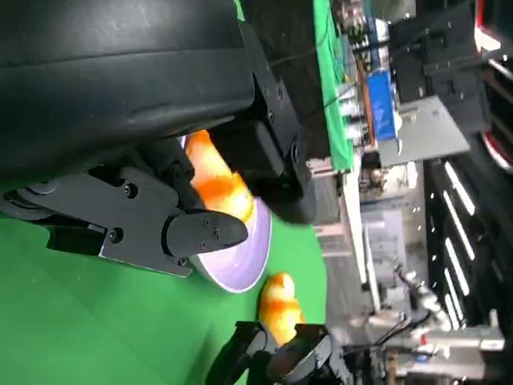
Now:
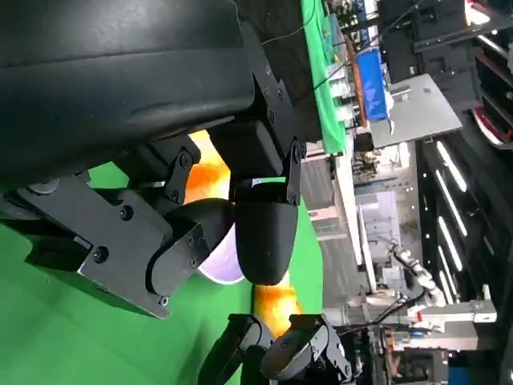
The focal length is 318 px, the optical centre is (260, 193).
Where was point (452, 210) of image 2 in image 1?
[459, 232]
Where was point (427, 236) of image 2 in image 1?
[433, 257]
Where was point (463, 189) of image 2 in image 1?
[471, 212]
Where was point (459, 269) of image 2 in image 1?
[466, 294]
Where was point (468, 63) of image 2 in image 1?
[477, 87]
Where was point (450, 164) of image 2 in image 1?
[458, 185]
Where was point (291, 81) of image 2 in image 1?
[302, 99]
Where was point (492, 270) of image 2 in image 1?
[500, 296]
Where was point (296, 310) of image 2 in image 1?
[300, 322]
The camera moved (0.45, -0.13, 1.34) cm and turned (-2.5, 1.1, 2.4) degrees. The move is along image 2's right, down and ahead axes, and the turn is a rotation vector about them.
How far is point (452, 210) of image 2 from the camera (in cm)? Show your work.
In image 1: (459, 232)
Lens distortion: small
Without the rotation = (459, 232) rotated by (2.5, -1.1, -2.4) degrees = (451, 210)
Parallax in x = 451 - 452 = -1 px, too small to triangulate
Depth ≈ 497.9 cm
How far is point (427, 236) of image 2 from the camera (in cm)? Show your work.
In image 1: (433, 257)
Lens distortion: small
Without the rotation = (433, 257) rotated by (2.5, -1.1, -2.4) degrees = (426, 235)
Parallax in x = 426 - 427 = -1 px, too small to triangulate
Depth ≈ 519.4 cm
